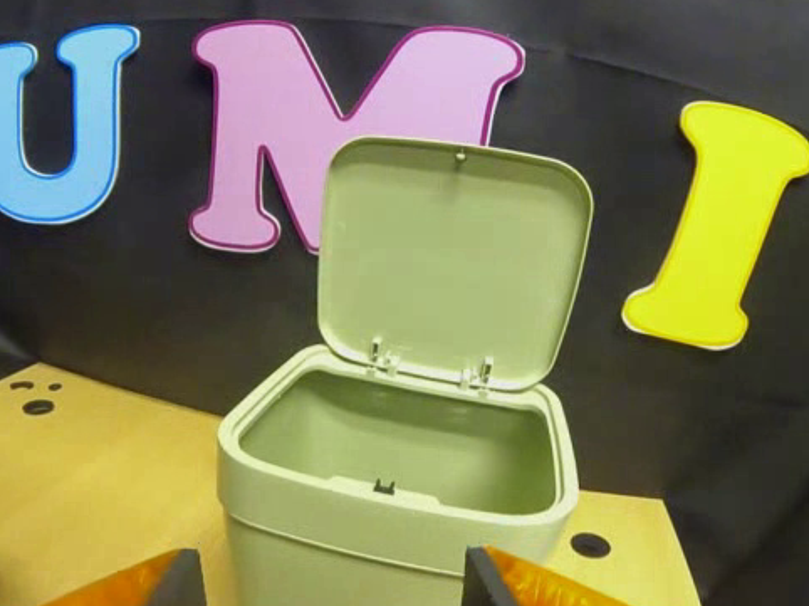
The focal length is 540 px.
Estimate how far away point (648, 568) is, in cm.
49.1
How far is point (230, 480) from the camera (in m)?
0.263
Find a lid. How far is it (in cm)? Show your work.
Location: (455, 217)
Edges: (320, 238), (577, 283)
Size in the image = √((577 - 320)² + (283 - 238)²) = 261 px
Real size ≈ 18.8 cm
Depth = focal length · real size / size in the image = 540 · 18.8 / 261 = 38.9 cm
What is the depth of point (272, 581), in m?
0.273
